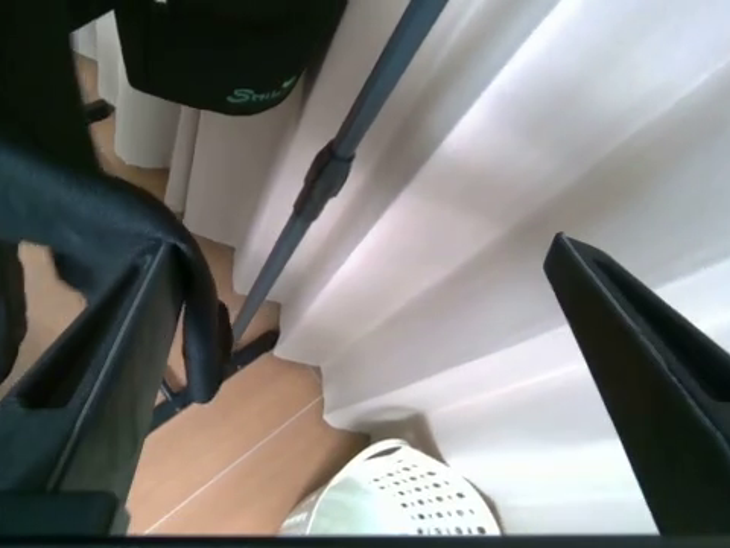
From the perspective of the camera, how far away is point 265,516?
99.6 centimetres

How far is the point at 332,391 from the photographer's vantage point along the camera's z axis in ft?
3.58

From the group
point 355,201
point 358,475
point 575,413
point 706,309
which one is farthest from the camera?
point 358,475

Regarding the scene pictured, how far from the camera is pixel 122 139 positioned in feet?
3.67

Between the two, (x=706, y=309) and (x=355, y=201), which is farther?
(x=355, y=201)

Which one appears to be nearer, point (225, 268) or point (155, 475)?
point (155, 475)

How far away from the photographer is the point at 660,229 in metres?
0.44

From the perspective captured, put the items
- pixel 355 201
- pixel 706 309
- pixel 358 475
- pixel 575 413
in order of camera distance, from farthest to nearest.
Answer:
pixel 358 475 → pixel 355 201 → pixel 575 413 → pixel 706 309

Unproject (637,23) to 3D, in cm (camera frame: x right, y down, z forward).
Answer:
(22.3, -20.5, 41.0)

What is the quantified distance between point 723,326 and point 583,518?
1.254ft

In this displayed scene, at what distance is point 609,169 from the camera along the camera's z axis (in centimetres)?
49.6

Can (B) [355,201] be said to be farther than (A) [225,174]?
No

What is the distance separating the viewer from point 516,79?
48.2cm

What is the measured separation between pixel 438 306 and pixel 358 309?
0.21m

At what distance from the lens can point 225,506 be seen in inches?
38.32

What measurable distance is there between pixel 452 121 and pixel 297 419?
2.615 feet

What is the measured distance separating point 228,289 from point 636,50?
37.88 inches

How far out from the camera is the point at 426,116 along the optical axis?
57.6 cm

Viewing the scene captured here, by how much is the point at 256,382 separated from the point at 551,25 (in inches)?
36.01

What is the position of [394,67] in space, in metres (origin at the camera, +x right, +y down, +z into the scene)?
(0.020, -0.143, 0.341)

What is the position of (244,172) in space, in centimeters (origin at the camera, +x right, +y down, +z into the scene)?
(-25.4, -21.2, 101.2)

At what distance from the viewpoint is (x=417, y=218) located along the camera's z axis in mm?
678

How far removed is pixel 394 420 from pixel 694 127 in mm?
732
